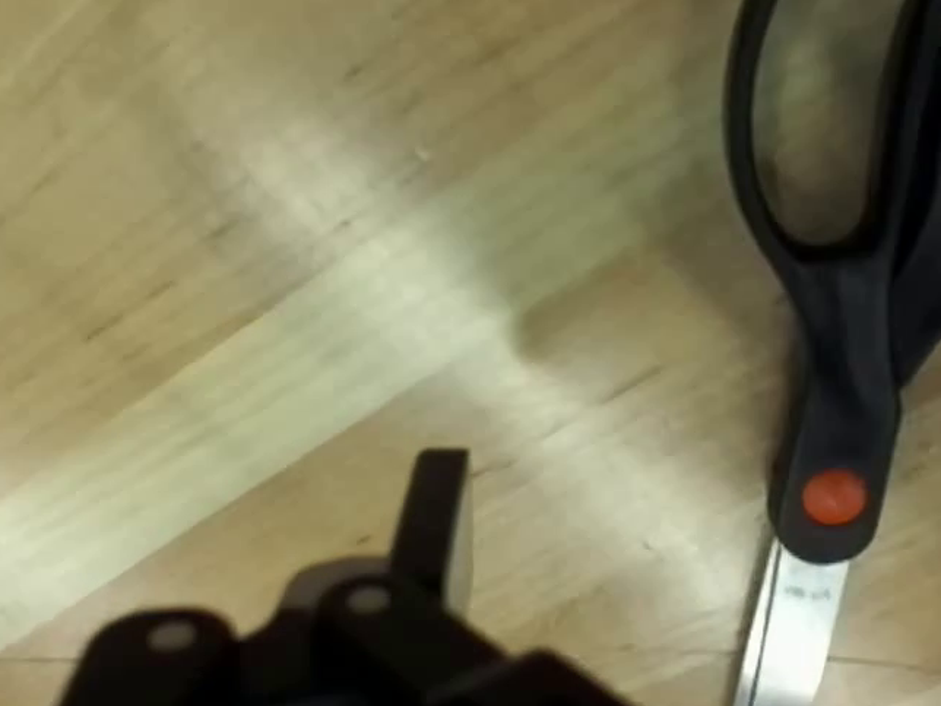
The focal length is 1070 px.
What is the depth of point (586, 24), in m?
0.18
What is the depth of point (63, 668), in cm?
23.8
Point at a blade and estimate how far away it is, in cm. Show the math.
Position in the image: (797, 595)
Endpoints: (746, 640), (825, 660)
Size in the image = √((825 − 746)² + (660 − 640)²) = 81 px
Real size ≈ 1.6 cm
Distance from the camera = focal length × real size / size in the image = 1070 × 1.6 / 81 = 21.1 cm
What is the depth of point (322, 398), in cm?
20.7
